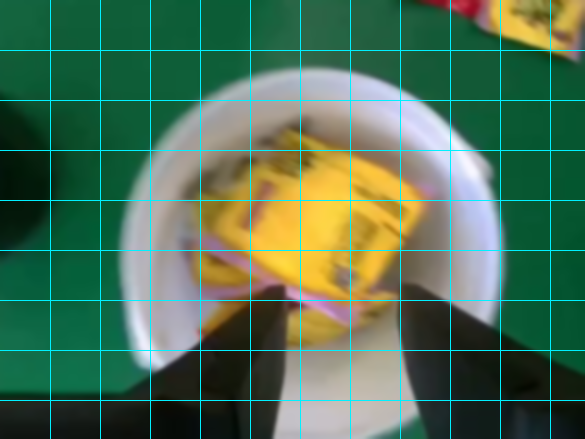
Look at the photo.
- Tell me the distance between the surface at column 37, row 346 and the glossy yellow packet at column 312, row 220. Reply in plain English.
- Close to 19.3 cm.
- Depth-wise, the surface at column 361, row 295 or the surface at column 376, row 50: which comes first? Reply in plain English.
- Looks like the surface at column 361, row 295.
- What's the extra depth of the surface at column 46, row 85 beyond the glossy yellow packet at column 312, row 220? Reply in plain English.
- Just about 8.2 cm.
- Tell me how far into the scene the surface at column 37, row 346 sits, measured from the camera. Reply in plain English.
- 26.6 cm or so.
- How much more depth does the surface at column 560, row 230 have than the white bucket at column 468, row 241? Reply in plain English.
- That's about 11.5 cm.
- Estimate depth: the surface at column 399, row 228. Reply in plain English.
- About 19.5 cm.
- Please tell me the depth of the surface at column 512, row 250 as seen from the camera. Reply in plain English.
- 29.7 cm from the camera.
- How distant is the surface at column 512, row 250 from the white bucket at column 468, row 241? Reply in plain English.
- Straight line: 13.6 cm.
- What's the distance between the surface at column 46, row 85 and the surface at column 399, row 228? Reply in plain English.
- approx 23.4 cm
